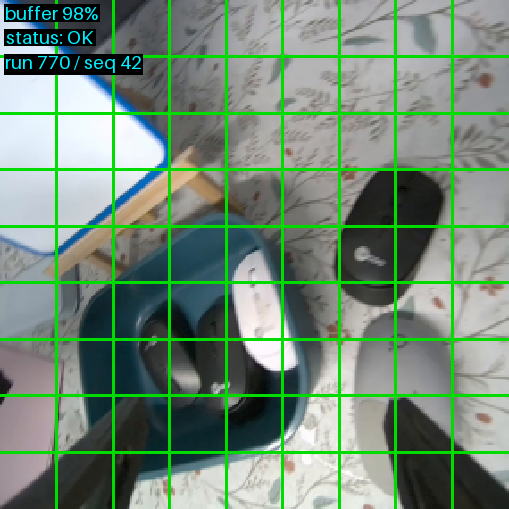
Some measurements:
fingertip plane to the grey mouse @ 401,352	7.8 cm.
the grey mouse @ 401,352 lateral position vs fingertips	8.6 cm right.
